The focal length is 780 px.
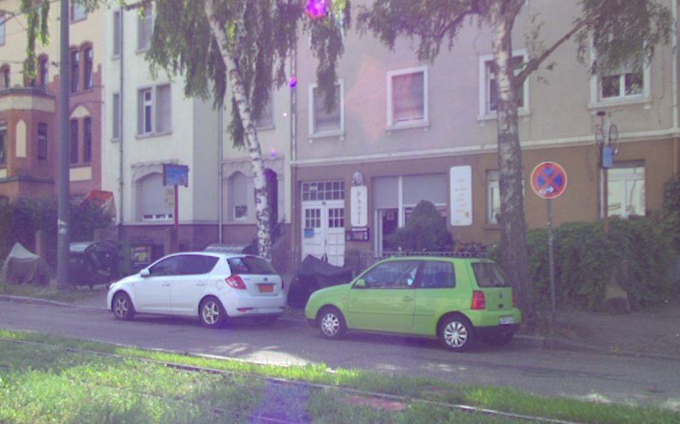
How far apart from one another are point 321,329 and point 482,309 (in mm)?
2766

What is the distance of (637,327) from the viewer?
47.6ft

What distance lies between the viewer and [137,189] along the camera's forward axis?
31432 millimetres

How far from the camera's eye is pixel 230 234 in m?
30.4

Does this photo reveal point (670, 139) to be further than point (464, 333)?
Yes

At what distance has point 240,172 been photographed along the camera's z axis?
30009 millimetres

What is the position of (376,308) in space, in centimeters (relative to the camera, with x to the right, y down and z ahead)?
(57, 153, 1283)

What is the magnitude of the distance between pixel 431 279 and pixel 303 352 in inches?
97.3

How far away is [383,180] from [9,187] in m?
19.5

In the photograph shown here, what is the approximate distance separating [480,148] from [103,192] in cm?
1827

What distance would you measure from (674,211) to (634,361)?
10873 mm

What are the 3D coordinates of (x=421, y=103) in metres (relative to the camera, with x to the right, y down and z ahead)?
(2.56, -3.44, 25.98)

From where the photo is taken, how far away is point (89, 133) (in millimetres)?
36202

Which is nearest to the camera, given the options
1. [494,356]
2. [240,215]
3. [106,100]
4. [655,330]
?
[494,356]

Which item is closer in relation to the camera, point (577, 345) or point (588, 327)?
point (577, 345)

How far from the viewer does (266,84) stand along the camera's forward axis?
18870mm

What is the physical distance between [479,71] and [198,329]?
44.2 ft

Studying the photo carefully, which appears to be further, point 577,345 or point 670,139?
point 670,139

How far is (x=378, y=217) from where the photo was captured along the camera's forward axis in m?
27.1

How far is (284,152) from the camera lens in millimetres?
28734

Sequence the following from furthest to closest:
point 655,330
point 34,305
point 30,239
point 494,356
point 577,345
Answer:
point 30,239 → point 34,305 → point 655,330 → point 577,345 → point 494,356

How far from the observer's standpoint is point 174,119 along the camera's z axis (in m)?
30.1

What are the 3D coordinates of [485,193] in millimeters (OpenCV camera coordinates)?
(4309, -550, 24506)
